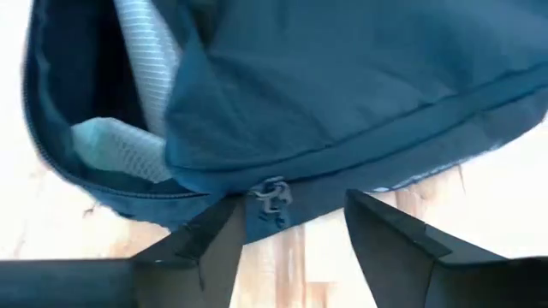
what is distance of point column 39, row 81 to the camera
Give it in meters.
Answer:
Its depth is about 0.109 m.
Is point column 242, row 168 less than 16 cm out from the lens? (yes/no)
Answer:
Yes
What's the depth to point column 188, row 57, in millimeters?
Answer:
About 109 mm from the camera.
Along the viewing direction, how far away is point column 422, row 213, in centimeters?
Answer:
It's 20.5 cm away.
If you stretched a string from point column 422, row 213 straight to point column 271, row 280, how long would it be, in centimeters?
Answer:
Roughly 12.1 cm.
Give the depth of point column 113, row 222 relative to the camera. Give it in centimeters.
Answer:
18.2 cm.
